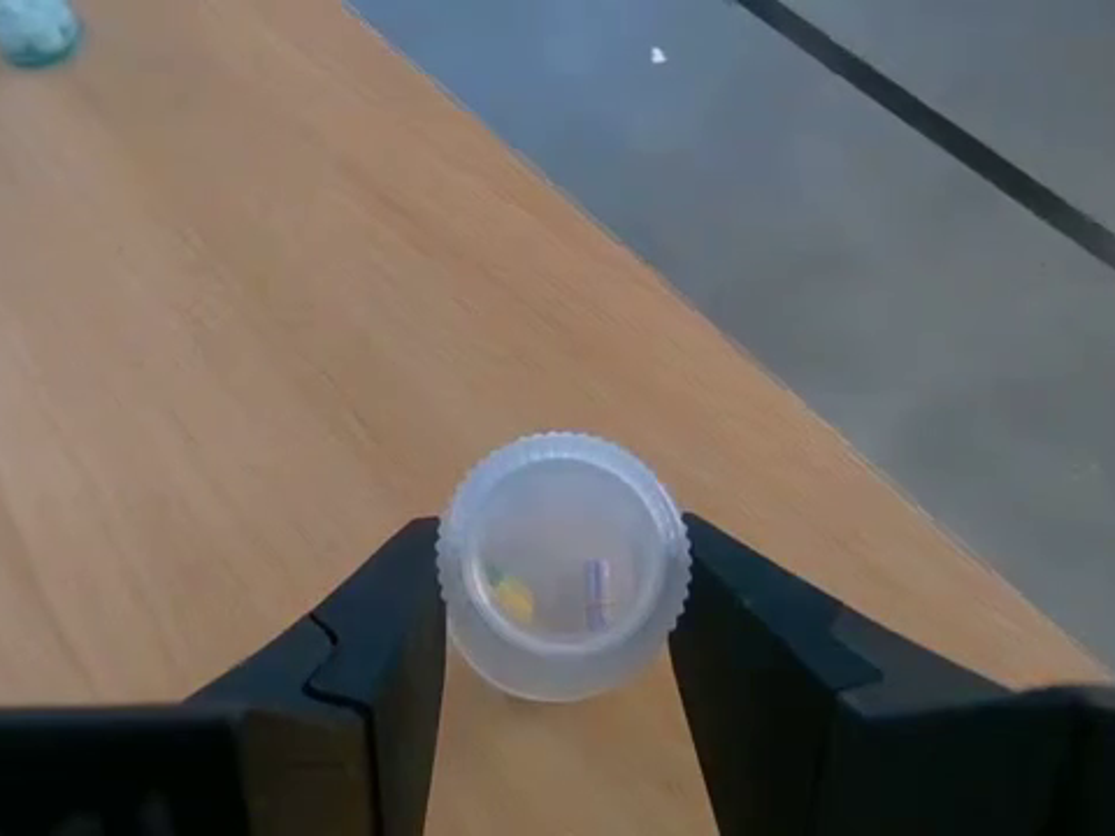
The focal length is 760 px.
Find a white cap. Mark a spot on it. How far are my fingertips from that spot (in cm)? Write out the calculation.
Where the fingertips would meet: at (561, 548), depth ≈ 10.9 cm
White cap: at (560, 549), depth ≈ 9.1 cm
Forward = object depth − fingertip depth = 9.1 − 10.9 = -1.8 cm
Right of the fingertips ≈ -0.2 cm
Down from the fingertips ≈ -0.3 cm
Straight-line distance = √(forward² + right² + down²) = √((-1.8)² + (-0.2)² + (-0.3)²) = 1.8 cm
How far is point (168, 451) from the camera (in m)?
0.156
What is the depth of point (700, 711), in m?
0.087
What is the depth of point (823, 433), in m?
0.164
